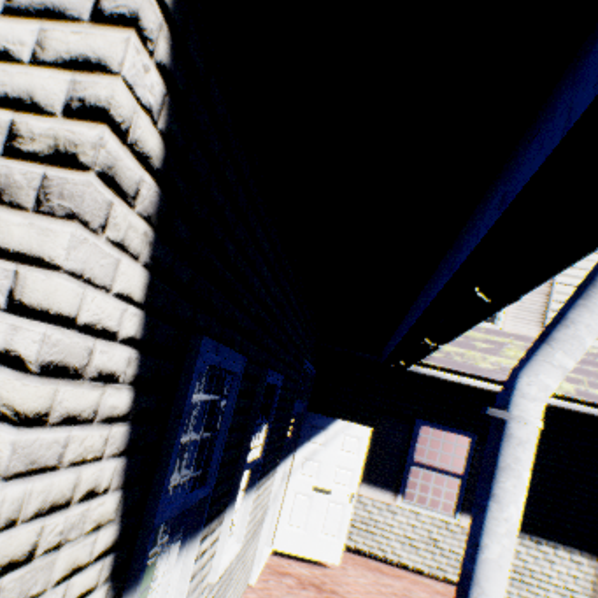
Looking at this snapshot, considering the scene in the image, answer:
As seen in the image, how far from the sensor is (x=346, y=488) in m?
9.13

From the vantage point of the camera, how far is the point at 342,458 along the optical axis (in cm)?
916

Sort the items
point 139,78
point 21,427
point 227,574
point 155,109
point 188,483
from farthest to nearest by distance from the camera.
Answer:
point 227,574
point 188,483
point 155,109
point 139,78
point 21,427

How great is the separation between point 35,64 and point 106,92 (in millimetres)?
208

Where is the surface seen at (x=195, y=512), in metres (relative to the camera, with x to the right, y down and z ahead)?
(-0.59, 1.20, 3.04)

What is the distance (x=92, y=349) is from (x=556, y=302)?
35.4 ft

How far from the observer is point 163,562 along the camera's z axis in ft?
9.91

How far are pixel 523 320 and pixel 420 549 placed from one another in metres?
4.48

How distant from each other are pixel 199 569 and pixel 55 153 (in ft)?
10.1

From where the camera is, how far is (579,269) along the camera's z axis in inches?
435

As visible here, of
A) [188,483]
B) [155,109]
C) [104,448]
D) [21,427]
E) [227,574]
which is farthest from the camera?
[227,574]

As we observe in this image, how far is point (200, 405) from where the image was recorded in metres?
3.17

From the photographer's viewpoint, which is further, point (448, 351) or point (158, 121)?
point (448, 351)

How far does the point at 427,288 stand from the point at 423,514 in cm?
728

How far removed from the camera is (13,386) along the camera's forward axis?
113 cm

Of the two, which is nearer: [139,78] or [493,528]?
[139,78]

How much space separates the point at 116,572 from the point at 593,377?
9.63 meters

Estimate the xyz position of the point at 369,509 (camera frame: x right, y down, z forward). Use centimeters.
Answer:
(119, 386, 1050)

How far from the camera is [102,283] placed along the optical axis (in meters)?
1.36

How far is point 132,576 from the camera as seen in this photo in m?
2.06

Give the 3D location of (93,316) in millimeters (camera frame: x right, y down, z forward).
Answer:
(-522, 46, 1349)

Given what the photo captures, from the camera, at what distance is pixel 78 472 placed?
4.73 feet

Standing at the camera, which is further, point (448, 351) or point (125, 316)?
point (448, 351)
